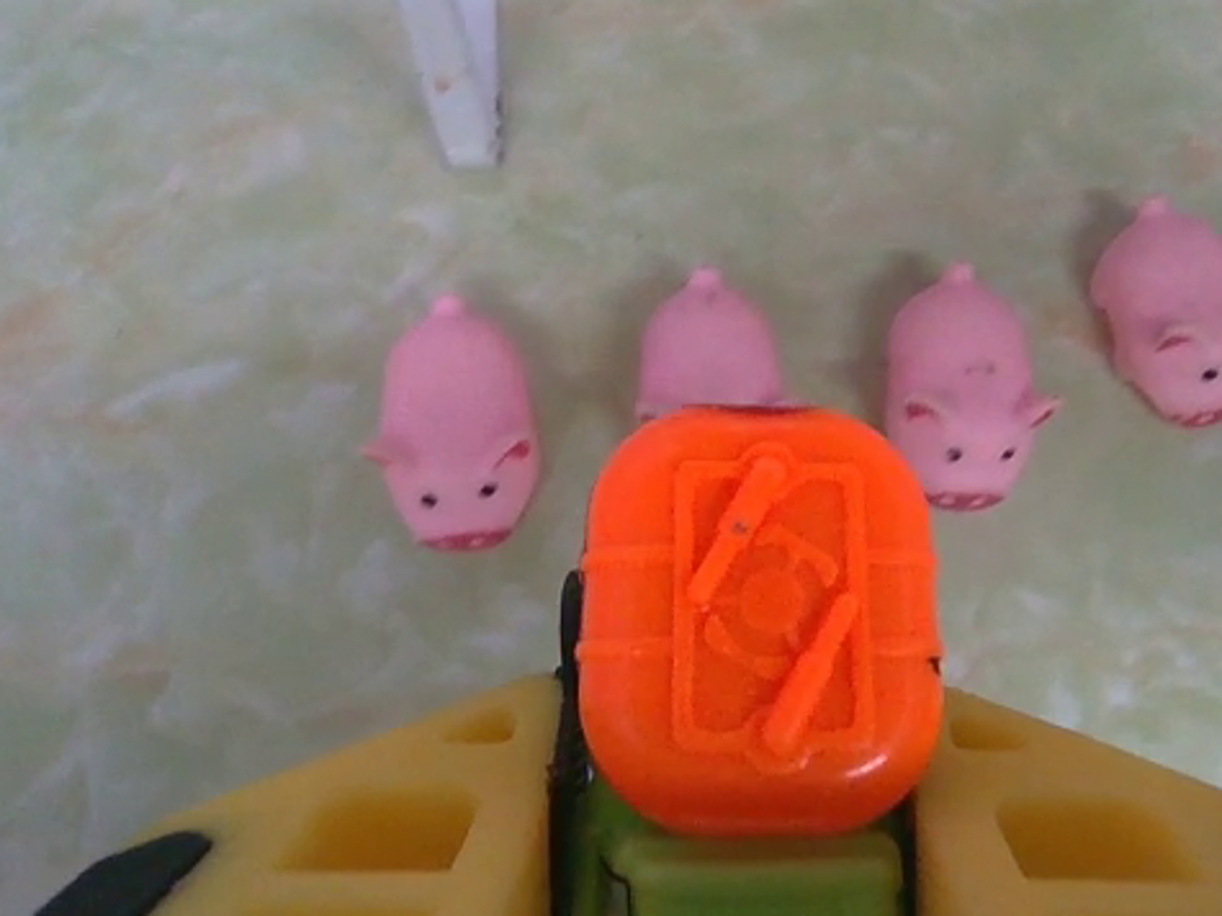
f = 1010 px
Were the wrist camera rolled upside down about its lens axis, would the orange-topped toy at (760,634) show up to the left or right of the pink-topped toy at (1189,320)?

right

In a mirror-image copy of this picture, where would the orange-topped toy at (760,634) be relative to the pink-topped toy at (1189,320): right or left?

right

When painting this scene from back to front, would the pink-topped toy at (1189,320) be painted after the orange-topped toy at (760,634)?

no

